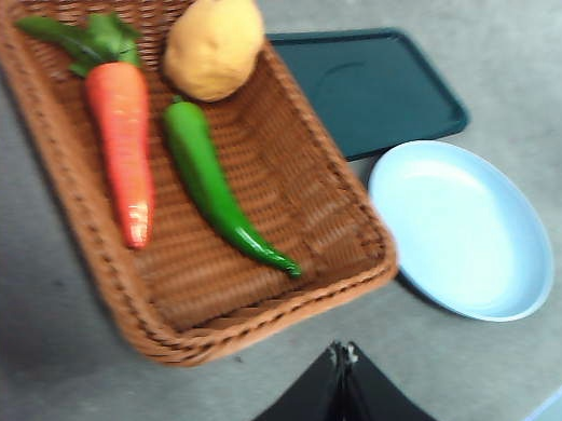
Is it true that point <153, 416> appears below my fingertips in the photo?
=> yes
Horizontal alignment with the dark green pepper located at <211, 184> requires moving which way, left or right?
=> left
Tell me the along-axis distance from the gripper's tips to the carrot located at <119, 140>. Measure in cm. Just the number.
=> 22.3
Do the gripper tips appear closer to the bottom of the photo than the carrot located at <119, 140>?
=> yes
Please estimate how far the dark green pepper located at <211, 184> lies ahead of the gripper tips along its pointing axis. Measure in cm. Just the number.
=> 23.0
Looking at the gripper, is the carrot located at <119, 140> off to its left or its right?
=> left
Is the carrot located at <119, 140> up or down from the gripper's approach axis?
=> up
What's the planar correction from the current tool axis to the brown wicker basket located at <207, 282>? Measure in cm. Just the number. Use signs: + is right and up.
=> [-9.5, -6.3]
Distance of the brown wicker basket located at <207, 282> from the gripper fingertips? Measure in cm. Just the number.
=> 22.9
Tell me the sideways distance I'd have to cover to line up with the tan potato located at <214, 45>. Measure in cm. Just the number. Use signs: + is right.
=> -9.7
